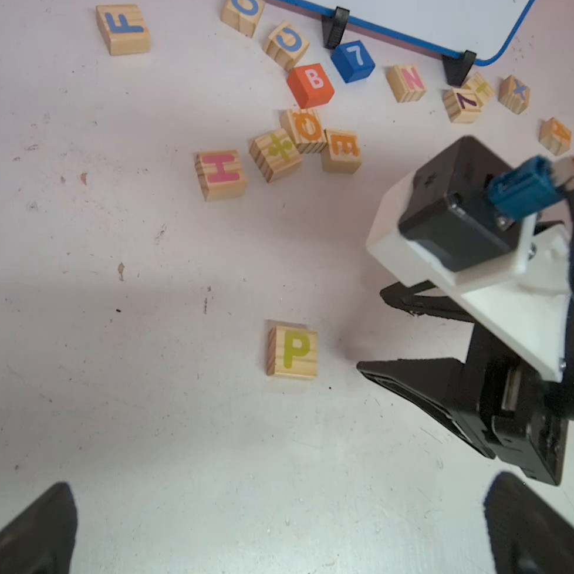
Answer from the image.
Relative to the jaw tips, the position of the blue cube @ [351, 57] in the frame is higher.
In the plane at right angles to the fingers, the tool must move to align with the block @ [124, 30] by 10 centimetres left and 11 centimetres up.
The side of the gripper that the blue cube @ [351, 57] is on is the right.
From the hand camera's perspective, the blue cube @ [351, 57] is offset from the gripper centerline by 10 centimetres up.
